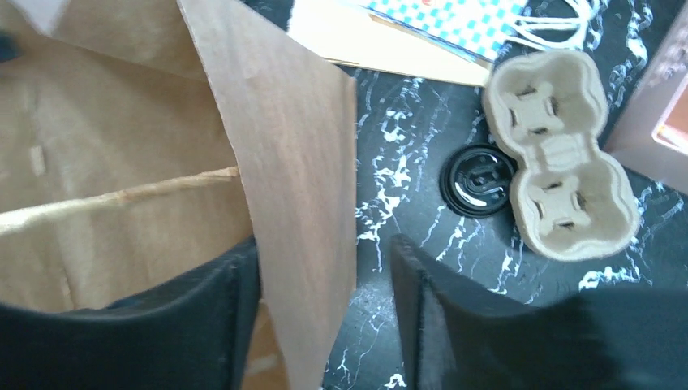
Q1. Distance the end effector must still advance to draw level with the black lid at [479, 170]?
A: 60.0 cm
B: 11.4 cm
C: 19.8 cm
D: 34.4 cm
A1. C

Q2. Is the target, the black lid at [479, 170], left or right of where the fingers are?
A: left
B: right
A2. B

